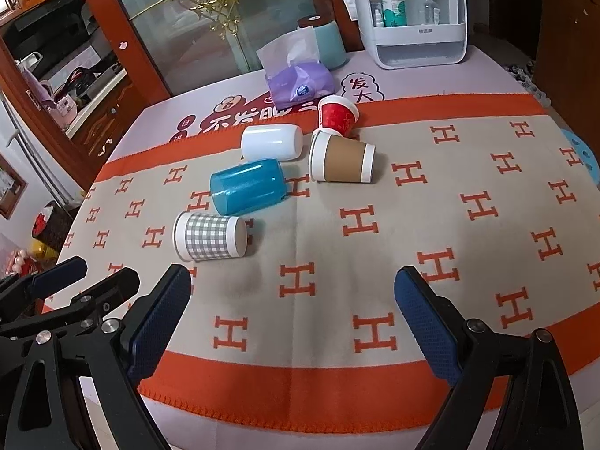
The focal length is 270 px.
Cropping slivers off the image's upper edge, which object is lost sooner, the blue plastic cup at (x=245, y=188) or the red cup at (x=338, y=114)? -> the red cup
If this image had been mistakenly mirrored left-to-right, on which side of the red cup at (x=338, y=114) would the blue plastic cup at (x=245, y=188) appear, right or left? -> right
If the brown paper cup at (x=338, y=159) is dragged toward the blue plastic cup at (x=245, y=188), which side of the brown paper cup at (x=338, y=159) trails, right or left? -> right
